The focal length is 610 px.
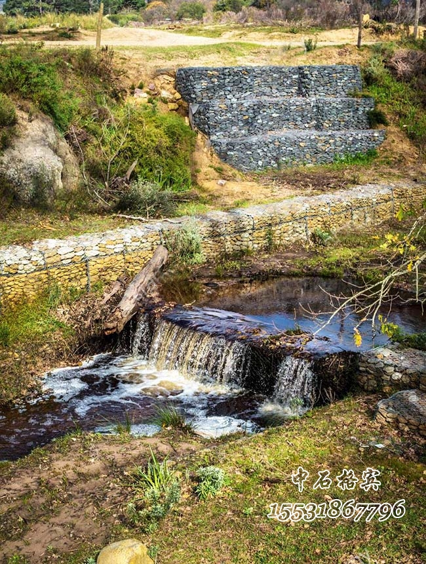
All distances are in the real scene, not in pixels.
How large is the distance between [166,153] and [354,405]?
13.4 m

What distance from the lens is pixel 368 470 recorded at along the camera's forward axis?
7348 millimetres

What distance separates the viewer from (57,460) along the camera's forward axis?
26.4 ft

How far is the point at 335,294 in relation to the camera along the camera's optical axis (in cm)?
1470

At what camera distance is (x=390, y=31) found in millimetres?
31047

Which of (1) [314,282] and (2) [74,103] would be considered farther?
(2) [74,103]

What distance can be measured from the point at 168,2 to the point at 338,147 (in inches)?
1195

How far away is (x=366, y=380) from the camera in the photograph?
32.1 ft

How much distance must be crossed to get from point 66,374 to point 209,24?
2880 cm

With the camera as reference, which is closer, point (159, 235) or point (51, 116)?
point (159, 235)

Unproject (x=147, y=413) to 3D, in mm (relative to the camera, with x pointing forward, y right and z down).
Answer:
(10453, -1135, 2265)

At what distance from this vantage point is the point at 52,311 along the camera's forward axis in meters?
13.1

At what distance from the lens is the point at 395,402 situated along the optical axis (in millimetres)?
8539

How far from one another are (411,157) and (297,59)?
7.08 metres

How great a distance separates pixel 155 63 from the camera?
24719mm

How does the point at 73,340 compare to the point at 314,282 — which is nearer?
the point at 73,340

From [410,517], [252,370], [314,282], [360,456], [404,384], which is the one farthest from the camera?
[314,282]

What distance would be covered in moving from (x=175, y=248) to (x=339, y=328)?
17.4ft

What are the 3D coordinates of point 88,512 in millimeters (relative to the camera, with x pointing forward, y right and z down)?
(6855, -1411, 2604)

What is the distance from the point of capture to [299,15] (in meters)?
35.5

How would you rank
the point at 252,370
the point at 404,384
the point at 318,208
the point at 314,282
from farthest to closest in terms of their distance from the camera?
the point at 318,208 > the point at 314,282 > the point at 252,370 > the point at 404,384

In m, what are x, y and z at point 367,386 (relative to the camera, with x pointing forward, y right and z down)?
(9.75, 2.49, 1.68)

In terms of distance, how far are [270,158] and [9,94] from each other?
375 inches
